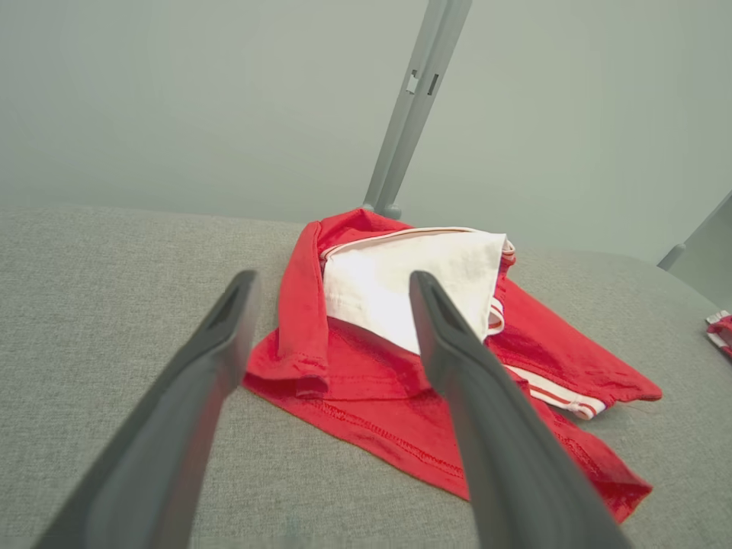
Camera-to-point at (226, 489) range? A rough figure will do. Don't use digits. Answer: Eighteen centimetres.
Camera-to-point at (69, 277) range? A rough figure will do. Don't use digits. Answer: Twenty-four centimetres.
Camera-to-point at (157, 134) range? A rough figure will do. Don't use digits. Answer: Fifty-two centimetres.
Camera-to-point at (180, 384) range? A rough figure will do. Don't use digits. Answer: Seven centimetres.
